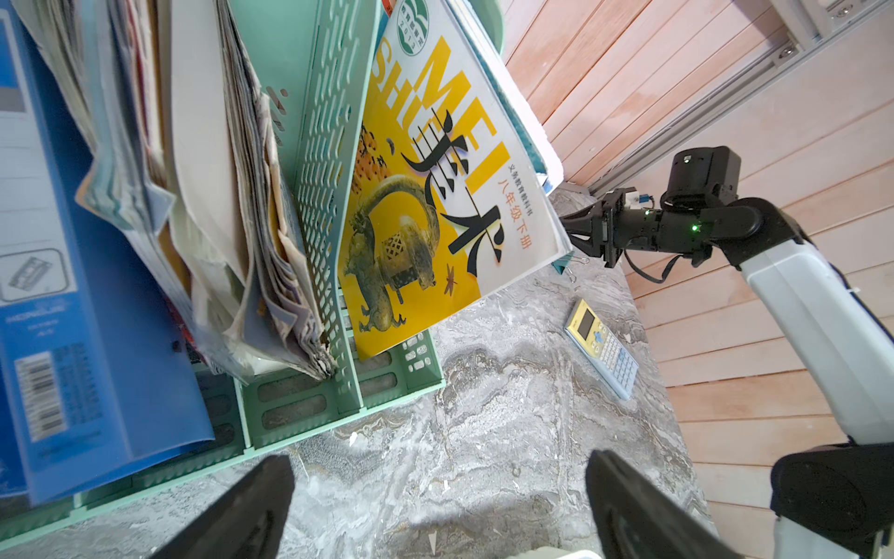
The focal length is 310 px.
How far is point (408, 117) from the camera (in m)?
0.225
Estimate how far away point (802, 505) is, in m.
0.294
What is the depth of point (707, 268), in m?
0.596
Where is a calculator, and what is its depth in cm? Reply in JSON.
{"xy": [588, 330], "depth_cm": 53.7}
